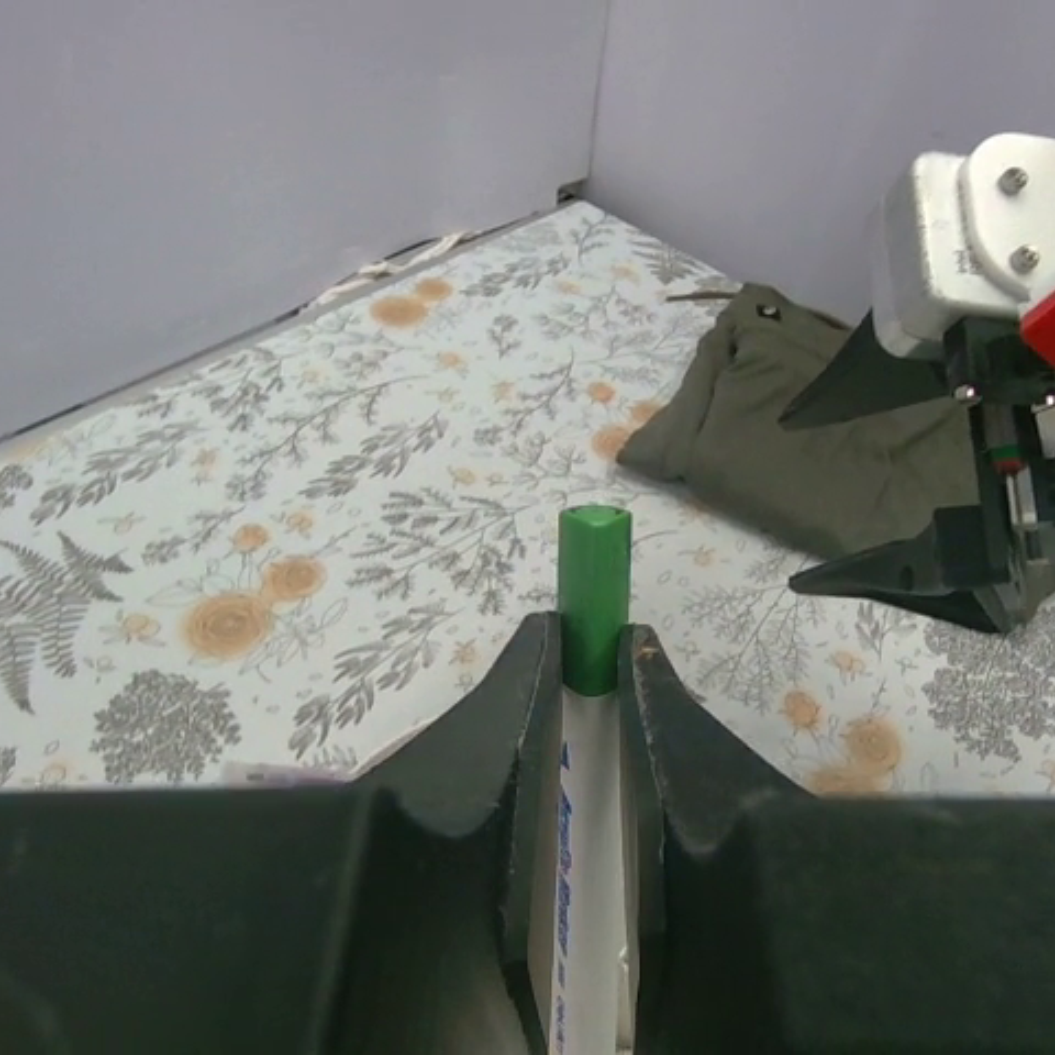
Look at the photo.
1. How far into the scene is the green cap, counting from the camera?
5.6 inches
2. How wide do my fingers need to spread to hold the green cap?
0.5 inches
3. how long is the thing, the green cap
1.3 inches
